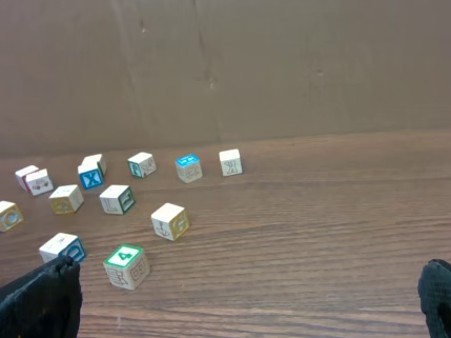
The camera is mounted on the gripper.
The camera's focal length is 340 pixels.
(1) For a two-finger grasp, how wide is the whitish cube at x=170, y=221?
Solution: 4.5 cm
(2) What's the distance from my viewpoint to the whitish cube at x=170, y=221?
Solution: 39.4 cm
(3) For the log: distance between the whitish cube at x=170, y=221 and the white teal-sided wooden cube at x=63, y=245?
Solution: 11.8 cm
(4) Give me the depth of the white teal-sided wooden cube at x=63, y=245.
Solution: 37.5 cm
